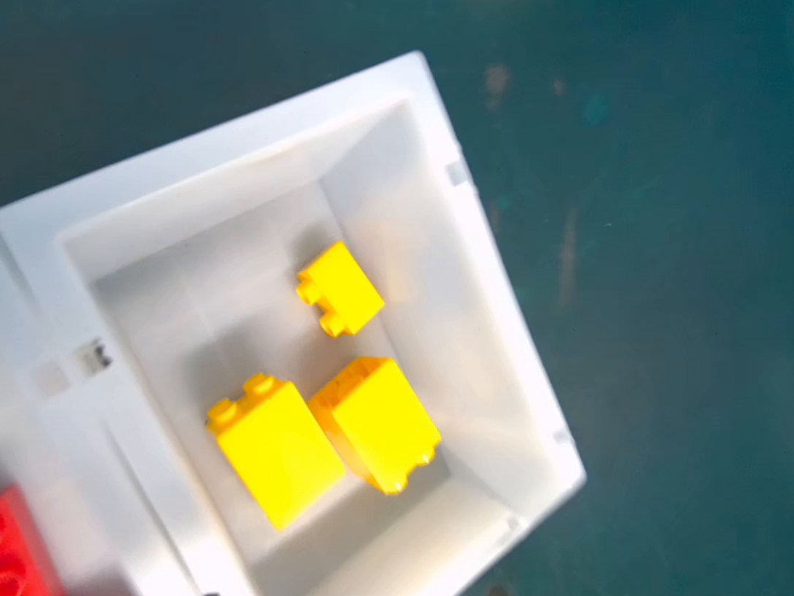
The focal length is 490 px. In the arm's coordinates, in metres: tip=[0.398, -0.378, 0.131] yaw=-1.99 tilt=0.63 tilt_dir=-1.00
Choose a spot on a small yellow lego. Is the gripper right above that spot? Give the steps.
Small yellow lego: at (272, 441)
Spot straight below the gripper: (262, 481)
Gap right in the image ~ 0.004 m
Gap up in the image ~ 0.011 m
Image right, in the arm's axes = (cos(yaw), sin(yaw)) = (cos(-1.99), sin(-1.99)) = (-0.407, -0.913)
Image up, in the arm's axes = (-sin(yaw), cos(yaw)) = (0.913, -0.407)
Move = gap right * image right + gap up * image up = 0.004 * (-0.407, -0.913) + 0.011 * (0.913, -0.407) = (0.008, -0.008) m
New position = tip + move = (0.398, -0.378) + (0.008, -0.008) = (0.406, -0.386) m
Length of the move = sqrt(0.008**2 + (-0.008)**2) = 0.011 m
Lined up (within 0.02 m)? 0.011 < 0.02, so yes
